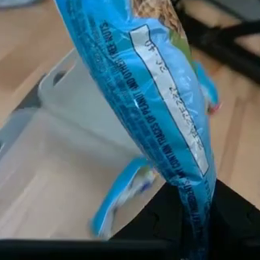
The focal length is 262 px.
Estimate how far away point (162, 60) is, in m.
0.072
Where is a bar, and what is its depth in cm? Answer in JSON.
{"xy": [153, 89], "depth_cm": 7.2}
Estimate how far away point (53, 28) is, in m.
0.453
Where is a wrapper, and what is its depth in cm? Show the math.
Location: (195, 195)
Endpoints: (130, 135), (204, 101)
Span in pixels = sqrt((204 - 130)^2 + (135 - 101)^2) = 81 px
Physical span: about 2.5 cm
Distance from the camera = focal length * physical span / span in pixels = 262 * 2.5 / 81 = 8.1 cm
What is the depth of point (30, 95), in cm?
37.9
